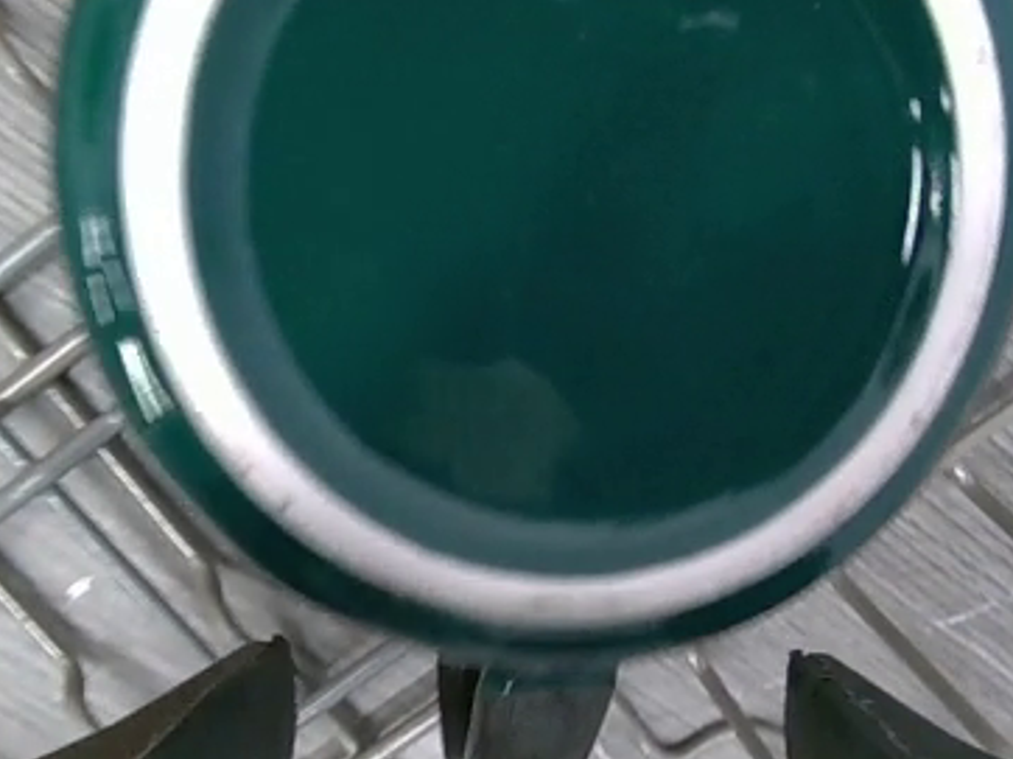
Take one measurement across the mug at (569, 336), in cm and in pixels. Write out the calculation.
Real size ~ 7.5 cm
Opposite edges: (90, 336), (1006, 336)
Size in pixels = 1006 - 90 = 916 px
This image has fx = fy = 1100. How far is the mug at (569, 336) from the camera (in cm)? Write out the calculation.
Distance = focal length * real size / size in pixels = 1100 * 7.5 / 916 = 9.0 cm
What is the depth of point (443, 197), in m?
0.084
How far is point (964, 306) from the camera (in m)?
0.091
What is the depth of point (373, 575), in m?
0.091
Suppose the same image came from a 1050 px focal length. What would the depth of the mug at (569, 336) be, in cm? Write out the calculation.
Distance = focal length * real size / size in pixels = 1050 * 7.5 / 916 = 8.6 cm
